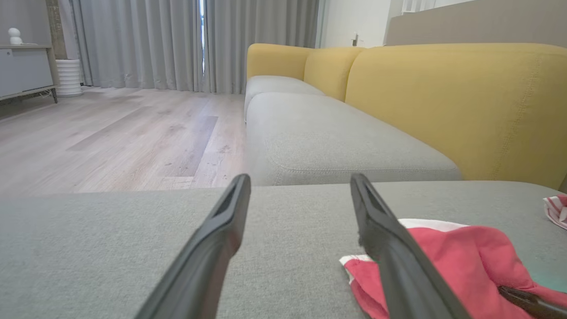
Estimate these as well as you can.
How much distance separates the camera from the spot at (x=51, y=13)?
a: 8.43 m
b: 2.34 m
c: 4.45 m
b: 2.34 m
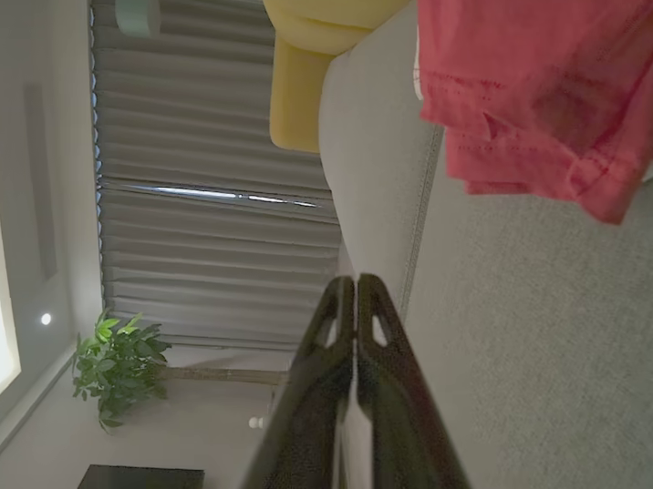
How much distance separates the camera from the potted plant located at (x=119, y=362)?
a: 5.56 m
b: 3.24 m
b: 3.24 m
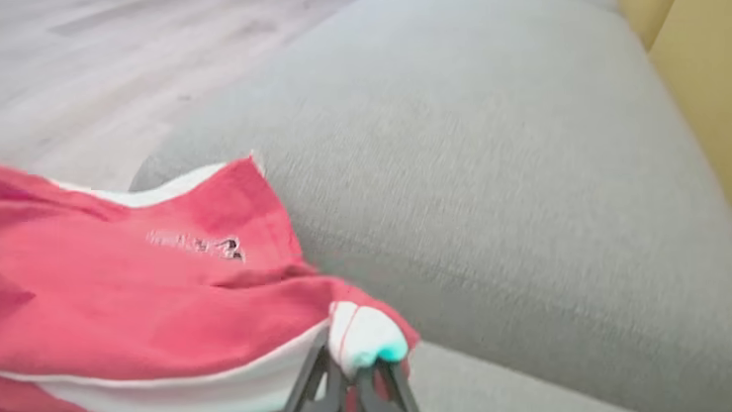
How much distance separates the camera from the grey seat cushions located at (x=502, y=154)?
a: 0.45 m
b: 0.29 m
a: 0.45 m
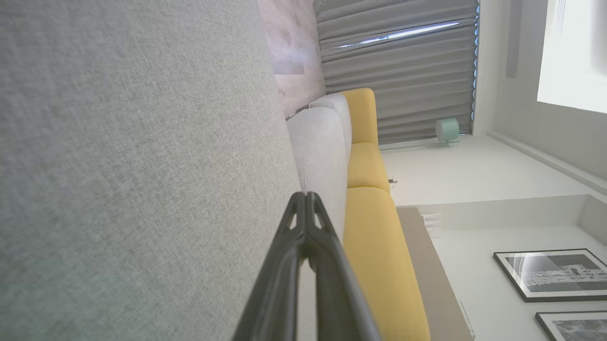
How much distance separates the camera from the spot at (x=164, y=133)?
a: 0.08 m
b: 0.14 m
b: 0.14 m
